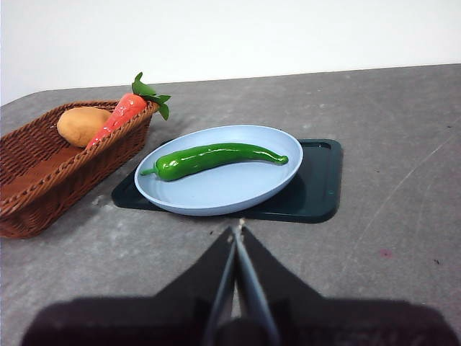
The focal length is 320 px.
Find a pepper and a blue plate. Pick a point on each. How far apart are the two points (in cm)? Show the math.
Pepper: pixel (214, 158), depth ≈ 40.5 cm
Blue plate: pixel (216, 191), depth ≈ 37.3 cm
Difference across the image ≈ 4.0 cm
Depth difference = 40.5 - 37.3 = 3.2 cm
Total distance = sqrt(difference across the image^2 + depth difference^2) = sqrt(4.0^2 + 3.2^2) = 5.1 cm
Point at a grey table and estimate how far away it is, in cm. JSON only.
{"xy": [403, 145], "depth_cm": 40.5}
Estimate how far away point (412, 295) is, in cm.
23.5
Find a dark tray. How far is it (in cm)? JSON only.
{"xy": [318, 189], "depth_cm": 35.1}
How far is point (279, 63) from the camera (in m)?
0.709
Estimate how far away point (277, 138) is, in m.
0.424
